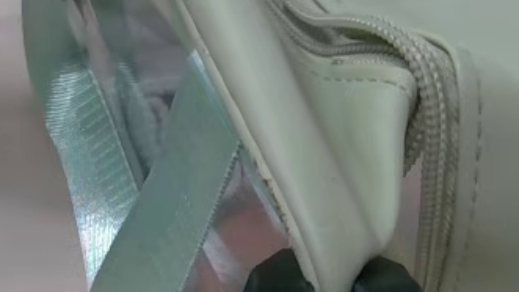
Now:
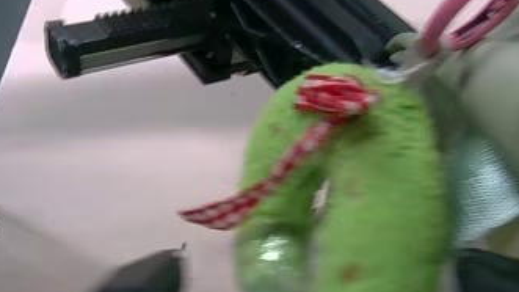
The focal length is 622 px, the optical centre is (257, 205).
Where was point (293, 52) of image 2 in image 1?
out of view
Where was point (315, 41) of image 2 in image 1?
out of view
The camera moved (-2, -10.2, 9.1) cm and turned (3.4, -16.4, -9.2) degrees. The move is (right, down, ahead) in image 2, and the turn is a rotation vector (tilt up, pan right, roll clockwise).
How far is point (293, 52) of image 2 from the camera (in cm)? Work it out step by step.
Same point in image 1: out of view, so can't triangulate
Estimated depth ≈ 14.7 cm
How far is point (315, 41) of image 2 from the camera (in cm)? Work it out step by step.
Same point in image 1: out of view, so can't triangulate
Estimated depth ≈ 14.2 cm
